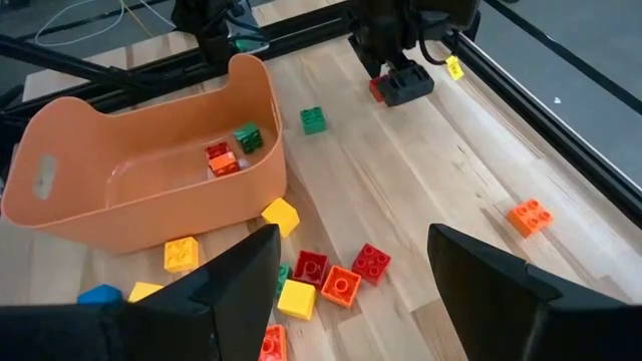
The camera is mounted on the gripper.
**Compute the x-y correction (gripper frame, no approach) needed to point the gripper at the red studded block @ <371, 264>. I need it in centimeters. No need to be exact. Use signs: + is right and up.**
[4, -15]

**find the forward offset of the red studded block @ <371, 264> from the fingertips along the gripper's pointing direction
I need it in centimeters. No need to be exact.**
20

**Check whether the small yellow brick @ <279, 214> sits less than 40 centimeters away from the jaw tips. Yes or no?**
Yes

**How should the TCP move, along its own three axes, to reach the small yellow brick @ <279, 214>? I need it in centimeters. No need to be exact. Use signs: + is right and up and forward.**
[-7, -11, 24]

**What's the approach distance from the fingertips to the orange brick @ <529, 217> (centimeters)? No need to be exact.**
22

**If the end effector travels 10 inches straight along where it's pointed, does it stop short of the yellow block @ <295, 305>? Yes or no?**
No

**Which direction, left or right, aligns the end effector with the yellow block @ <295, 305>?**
left

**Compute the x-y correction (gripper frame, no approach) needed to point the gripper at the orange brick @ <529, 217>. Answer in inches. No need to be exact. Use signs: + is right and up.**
[8, -4]

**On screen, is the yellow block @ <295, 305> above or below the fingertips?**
Below

